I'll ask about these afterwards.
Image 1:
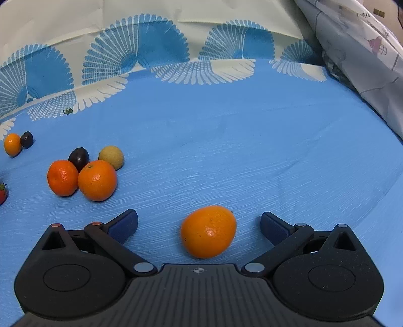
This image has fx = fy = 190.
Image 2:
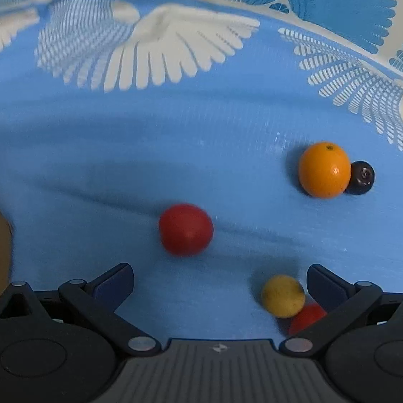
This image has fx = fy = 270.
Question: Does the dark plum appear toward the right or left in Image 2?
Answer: Right

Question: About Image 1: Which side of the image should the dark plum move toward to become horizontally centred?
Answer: Right

